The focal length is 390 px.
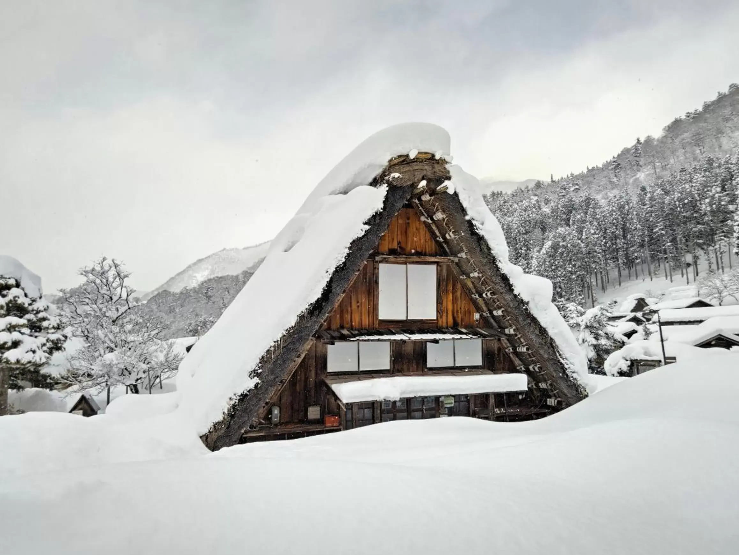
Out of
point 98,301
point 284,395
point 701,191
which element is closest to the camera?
point 284,395

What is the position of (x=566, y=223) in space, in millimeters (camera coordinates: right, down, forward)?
(34178, -9420, 70605)

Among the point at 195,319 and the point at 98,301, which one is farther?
the point at 195,319

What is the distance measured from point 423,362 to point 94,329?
15543mm

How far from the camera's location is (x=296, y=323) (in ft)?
20.6

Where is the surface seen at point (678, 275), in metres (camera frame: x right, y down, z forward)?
(45.14, -0.39, 60.80)

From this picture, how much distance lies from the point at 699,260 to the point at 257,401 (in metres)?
74.7

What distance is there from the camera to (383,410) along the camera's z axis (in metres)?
8.13

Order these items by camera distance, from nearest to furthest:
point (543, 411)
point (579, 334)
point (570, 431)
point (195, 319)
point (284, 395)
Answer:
point (570, 431) < point (284, 395) < point (543, 411) < point (579, 334) < point (195, 319)

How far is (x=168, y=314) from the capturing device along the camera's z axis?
147 ft

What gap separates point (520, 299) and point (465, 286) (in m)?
1.36

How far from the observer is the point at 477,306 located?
29.8ft

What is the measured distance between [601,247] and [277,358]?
223ft

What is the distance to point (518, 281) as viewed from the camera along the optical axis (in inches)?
315

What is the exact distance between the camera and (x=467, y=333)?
8.67 m

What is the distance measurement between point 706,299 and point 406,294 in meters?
54.6

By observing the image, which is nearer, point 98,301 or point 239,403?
point 239,403

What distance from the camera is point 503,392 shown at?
8485 millimetres

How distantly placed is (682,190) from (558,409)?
232ft

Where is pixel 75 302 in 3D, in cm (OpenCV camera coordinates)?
(-1428, 123, 1833)

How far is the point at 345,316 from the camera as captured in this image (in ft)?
26.5

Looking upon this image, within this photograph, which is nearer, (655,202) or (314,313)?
(314,313)

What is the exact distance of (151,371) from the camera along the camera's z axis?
679 inches
